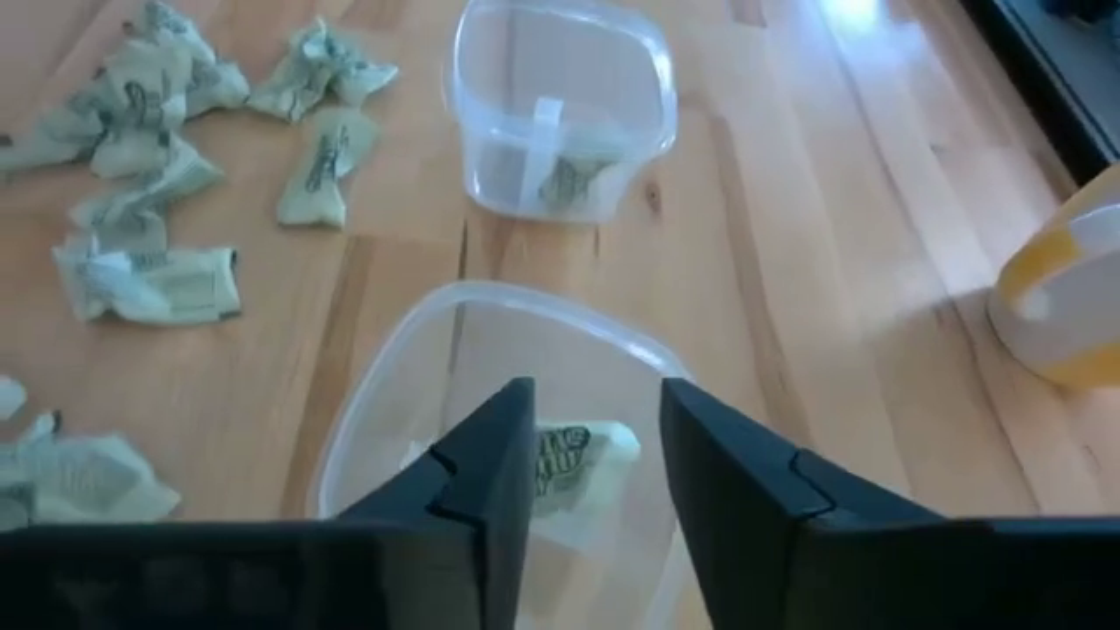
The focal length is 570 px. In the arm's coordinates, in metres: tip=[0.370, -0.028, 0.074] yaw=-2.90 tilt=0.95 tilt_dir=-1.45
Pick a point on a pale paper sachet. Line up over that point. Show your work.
Pale paper sachet: at (343, 132)
Going straight down, the gripper lands at: (551, 513)
Gap right in the picture ~ -0.090 m
Gap up in the picture ~ 0.146 m
Picture right, in the arm's axes = (cos(yaw), sin(yaw)) = (cos(-2.90), sin(-2.90)) = (-0.971, -0.239)
Picture up, in the arm's axes = (-sin(yaw), cos(yaw)) = (0.239, -0.971)
Move = gap right * picture right + gap up * picture up = -0.090 * (-0.971, -0.239) + 0.146 * (0.239, -0.971) = (0.122, -0.120) m
Target = tip + move = (0.370, -0.028) + (0.122, -0.120) = (0.492, -0.148) m
Distance to move = sqrt(0.122**2 + (-0.120)**2) = 0.171 m
Lined up before moving (within 0.02 m)? 0.171 >= 0.02, so no
